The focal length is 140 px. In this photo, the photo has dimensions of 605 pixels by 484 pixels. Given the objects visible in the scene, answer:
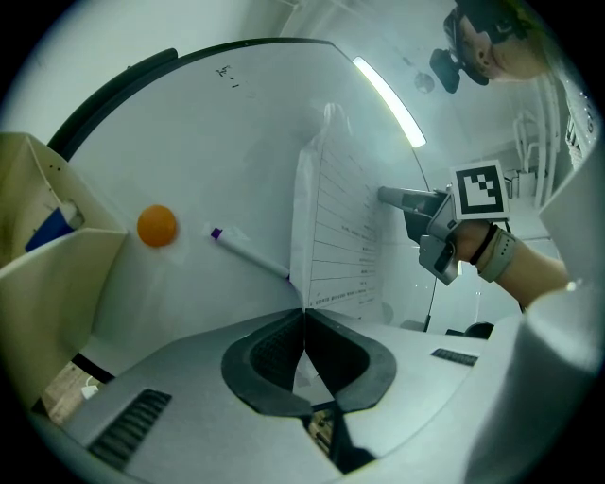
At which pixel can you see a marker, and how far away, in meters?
[248,251], 0.114 meters

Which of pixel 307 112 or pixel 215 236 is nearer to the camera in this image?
pixel 215 236

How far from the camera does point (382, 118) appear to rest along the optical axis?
0.330m

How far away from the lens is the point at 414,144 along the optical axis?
1300 millimetres

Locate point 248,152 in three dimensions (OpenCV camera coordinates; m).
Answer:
(-0.050, -0.084, 0.118)

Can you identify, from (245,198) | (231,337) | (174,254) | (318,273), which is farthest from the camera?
(318,273)

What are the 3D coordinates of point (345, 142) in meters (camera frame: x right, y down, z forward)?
(0.068, -0.154, 0.191)

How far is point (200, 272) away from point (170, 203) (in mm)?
57

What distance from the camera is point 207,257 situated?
9.7cm

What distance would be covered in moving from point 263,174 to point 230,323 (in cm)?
13.5

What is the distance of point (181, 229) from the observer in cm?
8.7

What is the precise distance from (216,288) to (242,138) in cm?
13.8

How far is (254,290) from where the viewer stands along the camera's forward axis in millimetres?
115

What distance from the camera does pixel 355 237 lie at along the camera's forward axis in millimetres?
203

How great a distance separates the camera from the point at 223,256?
0.103m

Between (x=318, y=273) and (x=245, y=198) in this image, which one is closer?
(x=245, y=198)

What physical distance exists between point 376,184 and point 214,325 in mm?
316

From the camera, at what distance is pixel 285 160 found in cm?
13.9

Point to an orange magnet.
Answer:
(156, 226)
